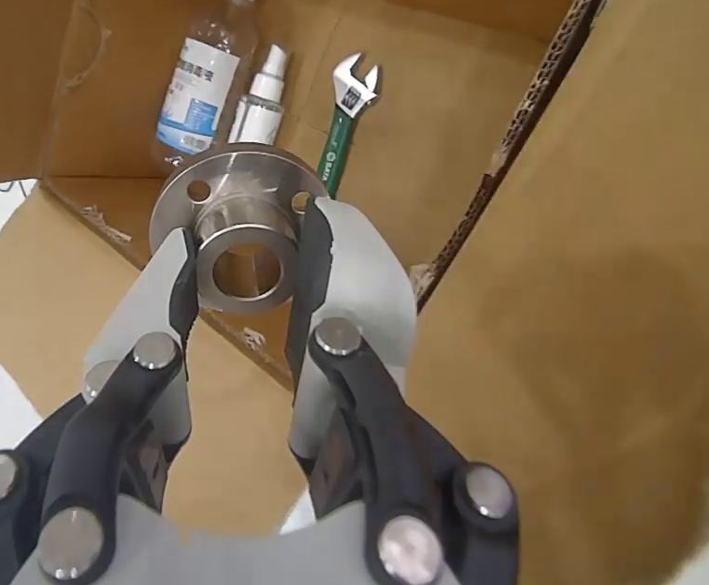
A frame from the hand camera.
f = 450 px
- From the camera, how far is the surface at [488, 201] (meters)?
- 0.209 m
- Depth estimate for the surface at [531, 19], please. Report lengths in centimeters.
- 27.1 cm
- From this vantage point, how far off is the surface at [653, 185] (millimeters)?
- 152 mm
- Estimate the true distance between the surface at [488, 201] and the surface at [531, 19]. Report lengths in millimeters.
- 147 mm
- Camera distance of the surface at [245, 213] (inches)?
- 4.5 in
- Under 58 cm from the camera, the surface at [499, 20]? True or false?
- true
